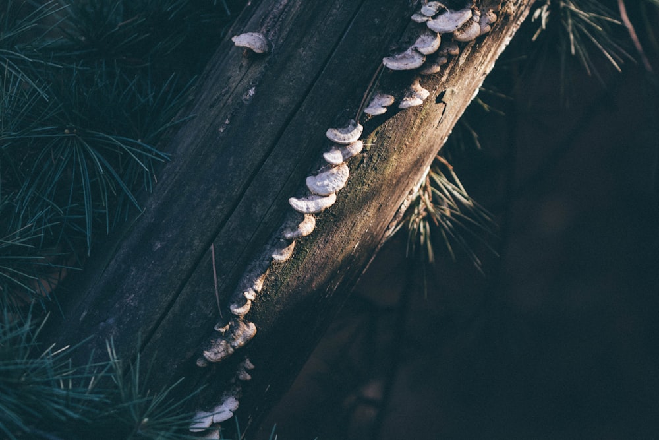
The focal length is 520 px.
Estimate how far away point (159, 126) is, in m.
0.48
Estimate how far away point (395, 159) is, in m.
0.45
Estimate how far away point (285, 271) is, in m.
0.44
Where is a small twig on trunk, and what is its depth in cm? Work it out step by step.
Location: (215, 279)
Edge pixels: (211, 243), (221, 317)
Apparent span = √((221 - 211)² + (317 - 243)²) = 75 px
True span ≈ 6.4 cm
Distance from the camera = focal length · true span / apparent span = 520 · 6.4 / 75 = 44.4 cm
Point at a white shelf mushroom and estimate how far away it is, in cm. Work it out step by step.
Location: (312, 203)
Edge pixels: (290, 206), (335, 200)
Apparent span = √((335 - 290)² + (206 - 200)²) = 45 px
True span ≈ 3.7 cm
Distance from the camera = focal length · true span / apparent span = 520 · 3.7 / 45 = 42.8 cm
